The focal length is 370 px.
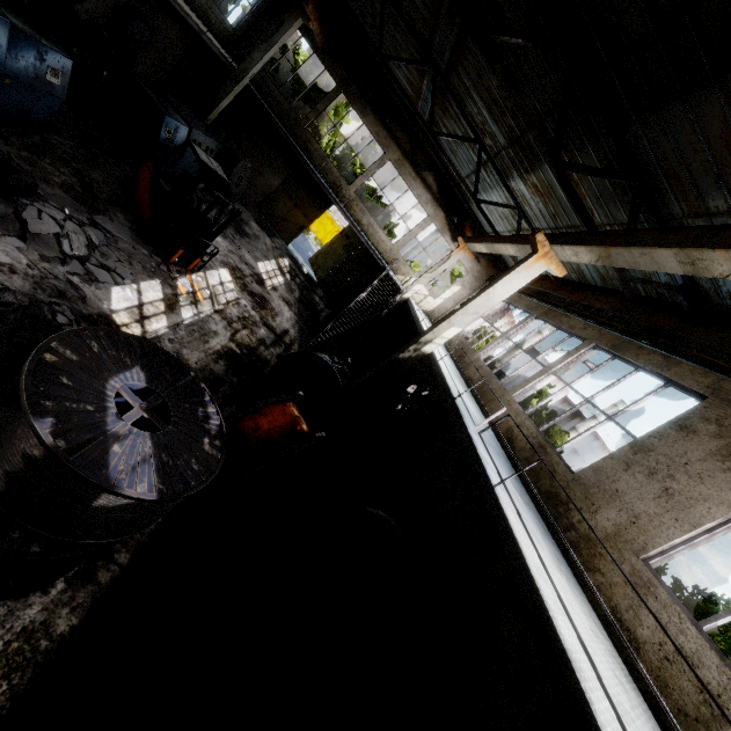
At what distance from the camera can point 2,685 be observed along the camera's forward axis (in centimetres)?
319

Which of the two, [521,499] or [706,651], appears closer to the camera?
[706,651]

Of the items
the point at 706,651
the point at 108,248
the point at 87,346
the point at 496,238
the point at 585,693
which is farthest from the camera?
the point at 496,238

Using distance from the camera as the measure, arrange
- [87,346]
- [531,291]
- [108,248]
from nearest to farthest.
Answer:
[87,346] < [108,248] < [531,291]

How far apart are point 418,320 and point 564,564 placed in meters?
9.92

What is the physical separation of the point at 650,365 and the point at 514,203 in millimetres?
8606

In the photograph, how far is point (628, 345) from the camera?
29.5ft

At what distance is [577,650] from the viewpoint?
3021mm

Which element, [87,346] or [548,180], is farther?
[548,180]

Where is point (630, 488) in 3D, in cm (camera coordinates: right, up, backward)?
(439, -203, -613)

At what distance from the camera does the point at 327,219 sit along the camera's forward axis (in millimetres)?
34759

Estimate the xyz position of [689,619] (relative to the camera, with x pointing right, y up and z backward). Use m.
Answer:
(3.88, -3.03, -4.44)

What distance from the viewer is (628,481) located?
6251 mm

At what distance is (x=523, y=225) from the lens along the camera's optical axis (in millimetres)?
15166

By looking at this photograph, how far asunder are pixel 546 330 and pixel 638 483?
75.1 metres

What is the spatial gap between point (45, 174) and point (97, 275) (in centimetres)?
279

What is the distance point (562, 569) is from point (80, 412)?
6.01 meters

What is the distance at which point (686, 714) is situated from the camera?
383cm

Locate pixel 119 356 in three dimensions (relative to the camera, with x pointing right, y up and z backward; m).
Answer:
(-2.69, 0.10, -4.07)

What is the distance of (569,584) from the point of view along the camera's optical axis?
188 inches

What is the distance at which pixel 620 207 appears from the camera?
28.7 feet

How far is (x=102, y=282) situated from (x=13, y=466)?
5356 millimetres

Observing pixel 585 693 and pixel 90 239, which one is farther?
pixel 90 239
